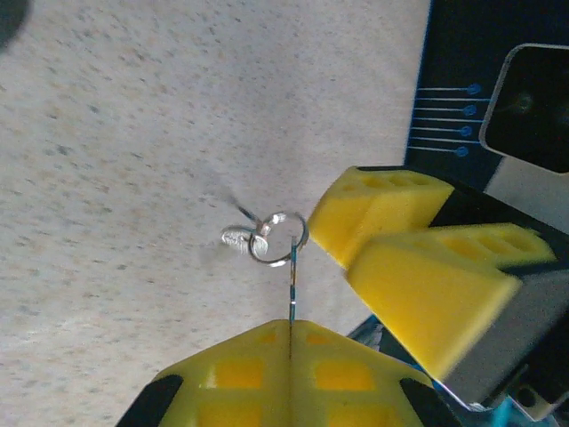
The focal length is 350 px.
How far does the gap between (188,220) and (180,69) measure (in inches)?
3.84

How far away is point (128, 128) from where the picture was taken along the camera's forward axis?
0.633 ft

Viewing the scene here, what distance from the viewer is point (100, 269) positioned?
7.65 inches

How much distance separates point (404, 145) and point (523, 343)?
562 millimetres

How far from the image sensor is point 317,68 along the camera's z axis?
0.341m

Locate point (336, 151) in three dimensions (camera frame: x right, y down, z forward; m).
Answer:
(0.061, -0.072, 0.407)

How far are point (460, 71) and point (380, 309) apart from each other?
0.664 m

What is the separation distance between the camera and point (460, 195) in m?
0.141

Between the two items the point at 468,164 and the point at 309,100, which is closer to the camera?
the point at 309,100

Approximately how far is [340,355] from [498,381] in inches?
2.79

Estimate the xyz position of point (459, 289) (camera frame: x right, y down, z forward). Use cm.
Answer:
(4.3, 1.9, 8.4)

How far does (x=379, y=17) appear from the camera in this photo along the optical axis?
1.441ft

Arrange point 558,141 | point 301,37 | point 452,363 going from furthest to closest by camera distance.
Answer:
point 301,37
point 558,141
point 452,363

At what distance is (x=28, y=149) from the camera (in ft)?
0.511

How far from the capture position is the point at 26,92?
15.1 centimetres

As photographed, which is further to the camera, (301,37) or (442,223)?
(301,37)

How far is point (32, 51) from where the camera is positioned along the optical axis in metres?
0.150

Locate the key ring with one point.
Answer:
[278,236]
